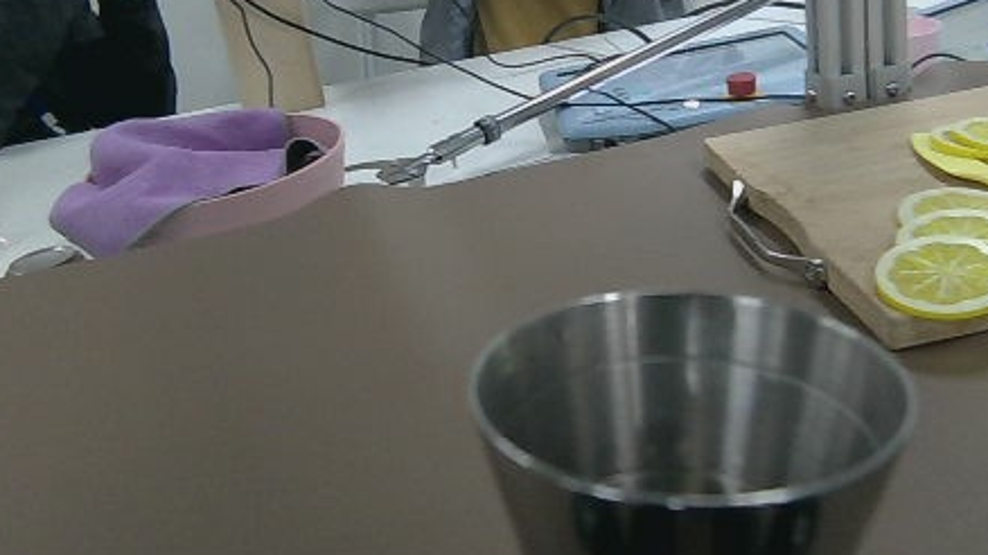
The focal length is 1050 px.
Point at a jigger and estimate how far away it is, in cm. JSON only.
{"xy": [695, 447], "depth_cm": 13.3}
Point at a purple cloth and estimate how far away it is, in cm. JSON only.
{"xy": [150, 165], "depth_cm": 74.6}
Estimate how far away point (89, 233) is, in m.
0.71
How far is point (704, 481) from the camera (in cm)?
13.2
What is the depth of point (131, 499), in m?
0.41
